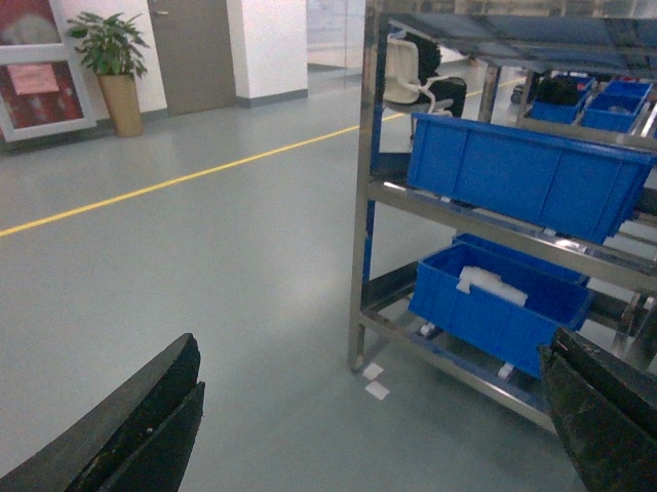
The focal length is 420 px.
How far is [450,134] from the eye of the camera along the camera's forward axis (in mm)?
934

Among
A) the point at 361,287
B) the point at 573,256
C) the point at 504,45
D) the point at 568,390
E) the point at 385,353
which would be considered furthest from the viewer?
the point at 385,353

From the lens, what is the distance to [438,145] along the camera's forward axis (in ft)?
3.145

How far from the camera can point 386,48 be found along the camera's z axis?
911 mm

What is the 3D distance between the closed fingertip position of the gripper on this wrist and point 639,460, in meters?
0.053

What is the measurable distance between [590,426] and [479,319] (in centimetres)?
110.3

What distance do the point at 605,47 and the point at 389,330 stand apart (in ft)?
2.720

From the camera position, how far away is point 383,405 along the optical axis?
4.249ft

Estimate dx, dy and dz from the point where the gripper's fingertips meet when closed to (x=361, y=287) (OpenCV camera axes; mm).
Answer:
(60, 69, 1118)

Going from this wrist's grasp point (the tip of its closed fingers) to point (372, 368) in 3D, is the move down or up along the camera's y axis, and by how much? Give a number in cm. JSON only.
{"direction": "down", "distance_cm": 36.3}

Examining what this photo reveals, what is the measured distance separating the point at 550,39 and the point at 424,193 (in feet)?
1.346

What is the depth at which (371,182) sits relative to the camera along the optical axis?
1041 mm

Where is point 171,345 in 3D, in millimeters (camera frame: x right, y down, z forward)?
(-36, 20, 91)

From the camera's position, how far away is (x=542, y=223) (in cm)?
85.3

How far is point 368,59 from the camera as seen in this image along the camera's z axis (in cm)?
91.1

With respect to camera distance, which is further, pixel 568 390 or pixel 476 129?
pixel 476 129

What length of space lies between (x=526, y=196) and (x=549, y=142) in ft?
0.383

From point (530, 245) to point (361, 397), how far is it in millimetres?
749

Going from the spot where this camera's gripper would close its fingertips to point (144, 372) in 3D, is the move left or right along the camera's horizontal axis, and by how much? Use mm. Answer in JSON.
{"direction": "left", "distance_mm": 48}

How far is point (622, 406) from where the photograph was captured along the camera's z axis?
0.251 feet

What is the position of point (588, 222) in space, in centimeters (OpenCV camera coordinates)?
(48.3, -6.5, 79.8)

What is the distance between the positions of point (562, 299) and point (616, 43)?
2.404ft

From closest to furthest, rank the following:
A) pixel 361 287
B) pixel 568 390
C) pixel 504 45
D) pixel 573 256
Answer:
pixel 568 390, pixel 573 256, pixel 504 45, pixel 361 287

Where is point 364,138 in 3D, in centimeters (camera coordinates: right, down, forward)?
(6.4, -28.2, 99.6)

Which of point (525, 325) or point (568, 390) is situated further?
point (525, 325)

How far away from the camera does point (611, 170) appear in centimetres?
75.6

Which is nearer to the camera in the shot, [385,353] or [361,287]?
[361,287]
